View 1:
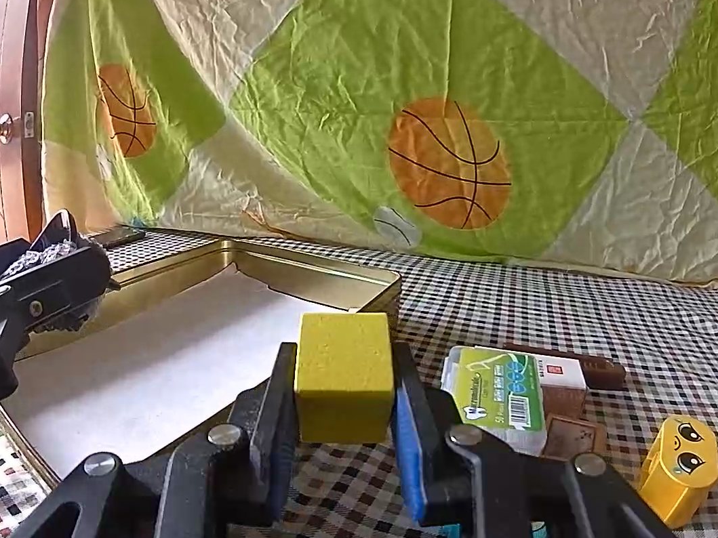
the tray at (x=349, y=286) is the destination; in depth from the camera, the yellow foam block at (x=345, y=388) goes farther
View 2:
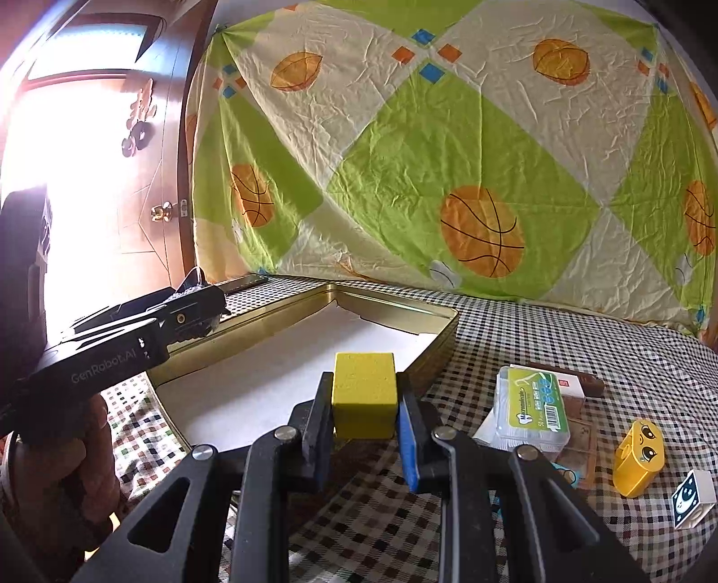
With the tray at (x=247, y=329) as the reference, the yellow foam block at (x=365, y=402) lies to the right in the picture.
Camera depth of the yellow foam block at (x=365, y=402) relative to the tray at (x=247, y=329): closer.
